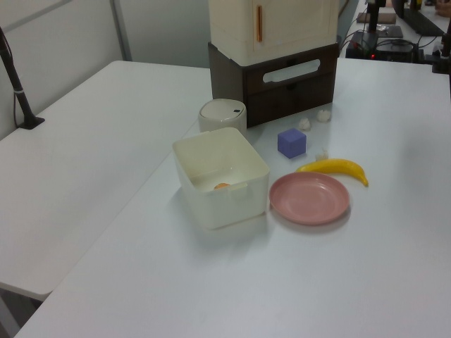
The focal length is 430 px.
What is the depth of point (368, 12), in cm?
106.2
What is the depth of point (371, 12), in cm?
105.7
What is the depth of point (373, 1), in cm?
103.7
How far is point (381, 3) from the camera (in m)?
1.121
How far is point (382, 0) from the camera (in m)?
1.117
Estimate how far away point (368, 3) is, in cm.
104.6
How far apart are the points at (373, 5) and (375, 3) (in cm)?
0.9
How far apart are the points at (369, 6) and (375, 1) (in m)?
0.018
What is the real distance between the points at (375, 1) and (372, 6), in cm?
1.4
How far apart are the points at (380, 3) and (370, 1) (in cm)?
10.1
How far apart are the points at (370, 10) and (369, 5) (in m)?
0.014
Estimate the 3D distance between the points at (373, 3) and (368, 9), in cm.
1.9
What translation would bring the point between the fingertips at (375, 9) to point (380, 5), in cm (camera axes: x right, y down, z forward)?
2.4, -2.1, 3.1
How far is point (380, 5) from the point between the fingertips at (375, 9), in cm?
4.4
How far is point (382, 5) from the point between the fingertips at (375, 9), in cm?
4.4
